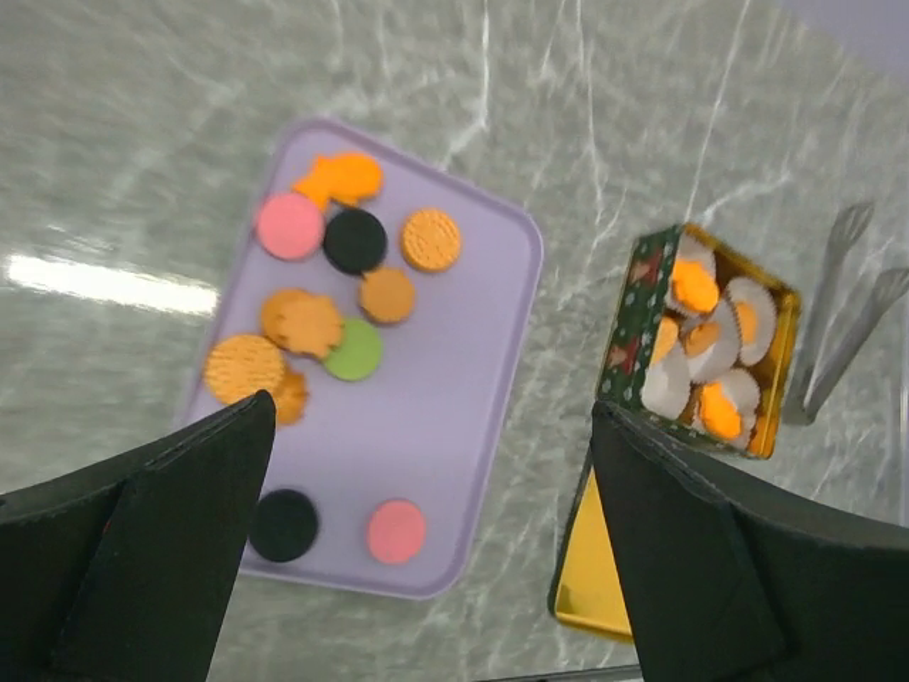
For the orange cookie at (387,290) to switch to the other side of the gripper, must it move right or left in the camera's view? right
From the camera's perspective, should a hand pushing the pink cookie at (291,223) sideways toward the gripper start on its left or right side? left
